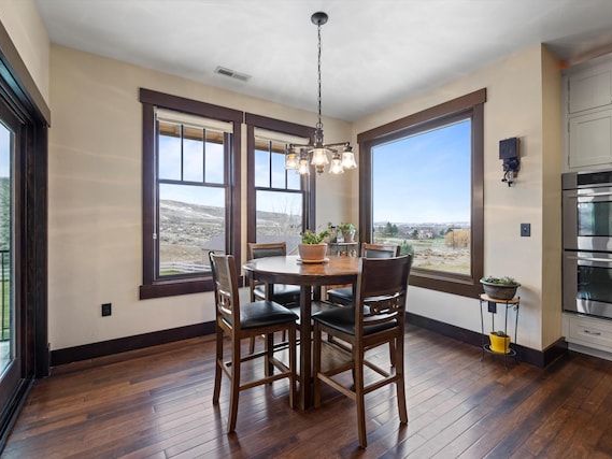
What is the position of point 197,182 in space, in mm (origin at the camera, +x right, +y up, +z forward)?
(-1191, 521, 3375)

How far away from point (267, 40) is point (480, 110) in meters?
2.16

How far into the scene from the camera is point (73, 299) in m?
2.68

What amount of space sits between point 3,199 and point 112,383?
151 cm

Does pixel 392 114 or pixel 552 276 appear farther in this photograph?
pixel 392 114

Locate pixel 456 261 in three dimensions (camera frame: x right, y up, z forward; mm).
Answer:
(1676, -357, 3414)

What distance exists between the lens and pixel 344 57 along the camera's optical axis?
2854 mm

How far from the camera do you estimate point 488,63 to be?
297 cm

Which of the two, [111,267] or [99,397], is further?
[111,267]

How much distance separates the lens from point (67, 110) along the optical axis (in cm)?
266

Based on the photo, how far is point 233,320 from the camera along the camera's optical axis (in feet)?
5.98

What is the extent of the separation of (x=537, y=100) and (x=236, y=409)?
334 centimetres

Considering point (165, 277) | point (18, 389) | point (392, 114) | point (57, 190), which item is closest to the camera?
point (18, 389)

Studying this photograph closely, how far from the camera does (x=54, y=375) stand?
2.45 meters

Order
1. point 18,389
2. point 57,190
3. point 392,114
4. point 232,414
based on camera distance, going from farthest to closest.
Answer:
point 392,114
point 57,190
point 18,389
point 232,414

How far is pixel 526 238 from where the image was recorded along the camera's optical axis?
2.72 meters

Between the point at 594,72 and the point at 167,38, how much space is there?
3.69m

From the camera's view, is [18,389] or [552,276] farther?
[552,276]

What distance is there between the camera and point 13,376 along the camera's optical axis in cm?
208

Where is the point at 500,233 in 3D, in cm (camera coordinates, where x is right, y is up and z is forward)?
(185, -4, 292)

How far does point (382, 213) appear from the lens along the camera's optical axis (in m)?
4.30

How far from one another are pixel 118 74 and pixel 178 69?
533 mm

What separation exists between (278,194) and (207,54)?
1732 mm
